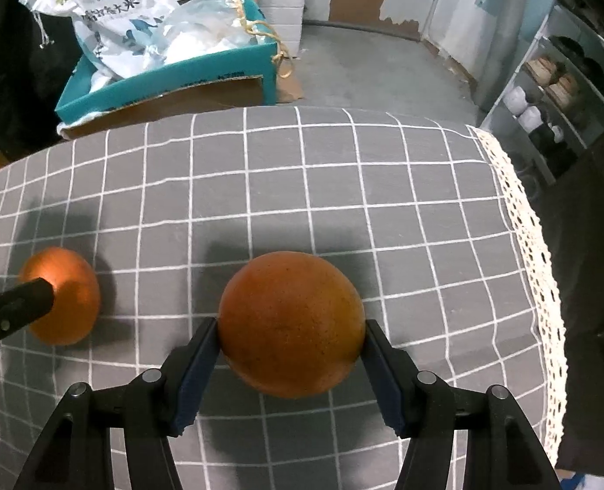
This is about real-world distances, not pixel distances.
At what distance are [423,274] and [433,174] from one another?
3.15 inches

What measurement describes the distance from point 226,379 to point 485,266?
193 millimetres

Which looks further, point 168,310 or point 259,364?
point 168,310

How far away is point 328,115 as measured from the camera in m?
0.190

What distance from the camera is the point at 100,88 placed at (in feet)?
0.981

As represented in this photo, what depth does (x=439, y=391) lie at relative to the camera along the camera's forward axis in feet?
0.208

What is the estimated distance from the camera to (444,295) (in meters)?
0.161

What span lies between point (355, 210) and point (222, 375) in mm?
137

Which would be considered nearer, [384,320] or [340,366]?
[340,366]

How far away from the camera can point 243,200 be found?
179 mm

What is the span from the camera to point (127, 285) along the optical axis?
0.502 ft

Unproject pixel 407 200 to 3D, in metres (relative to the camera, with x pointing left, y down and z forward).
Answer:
(-0.078, -0.033, 0.186)

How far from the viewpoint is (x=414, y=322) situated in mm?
156

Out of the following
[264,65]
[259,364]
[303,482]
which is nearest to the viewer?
[259,364]

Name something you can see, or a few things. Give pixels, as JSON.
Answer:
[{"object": "shelf", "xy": [561, 87]}]

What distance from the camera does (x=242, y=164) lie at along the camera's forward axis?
182mm

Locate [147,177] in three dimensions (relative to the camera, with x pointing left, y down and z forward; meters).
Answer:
(0.115, -0.052, 0.174)

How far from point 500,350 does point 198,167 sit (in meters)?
0.252
